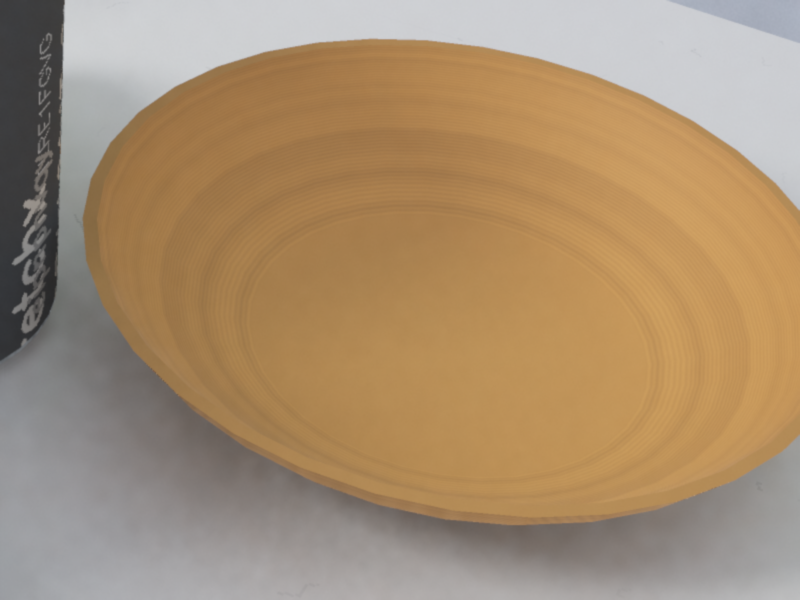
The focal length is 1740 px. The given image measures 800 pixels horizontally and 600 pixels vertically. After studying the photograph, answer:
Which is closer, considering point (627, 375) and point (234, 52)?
point (627, 375)

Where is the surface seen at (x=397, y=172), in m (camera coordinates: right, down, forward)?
(-0.001, -0.032, 0.435)

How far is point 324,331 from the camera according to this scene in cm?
39.1

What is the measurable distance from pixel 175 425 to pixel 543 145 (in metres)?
0.129

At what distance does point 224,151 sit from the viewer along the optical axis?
0.415 meters

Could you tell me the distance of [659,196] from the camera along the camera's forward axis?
42.8 centimetres

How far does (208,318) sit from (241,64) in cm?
7.3

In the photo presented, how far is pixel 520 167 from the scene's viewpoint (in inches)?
17.29

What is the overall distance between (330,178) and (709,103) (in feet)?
0.433

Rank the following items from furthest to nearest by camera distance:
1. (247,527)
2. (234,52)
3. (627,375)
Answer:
(234,52) → (627,375) → (247,527)

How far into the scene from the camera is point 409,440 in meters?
0.367

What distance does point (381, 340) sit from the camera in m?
0.391

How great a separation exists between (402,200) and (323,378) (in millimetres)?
70

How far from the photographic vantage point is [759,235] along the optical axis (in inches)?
16.12

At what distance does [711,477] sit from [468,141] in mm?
139

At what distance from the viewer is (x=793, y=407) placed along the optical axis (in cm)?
35.6

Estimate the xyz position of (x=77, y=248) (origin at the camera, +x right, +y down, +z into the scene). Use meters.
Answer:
(-0.076, -0.012, 0.408)

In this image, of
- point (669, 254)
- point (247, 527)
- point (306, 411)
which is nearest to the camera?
point (247, 527)

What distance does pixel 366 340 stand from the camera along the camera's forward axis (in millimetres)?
391

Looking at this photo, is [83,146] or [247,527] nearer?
[247,527]

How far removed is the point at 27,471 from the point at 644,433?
0.131 metres

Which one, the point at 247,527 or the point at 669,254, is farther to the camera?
the point at 669,254

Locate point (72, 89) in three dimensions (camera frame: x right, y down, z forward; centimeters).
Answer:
(-8.7, -5.6, 46.0)
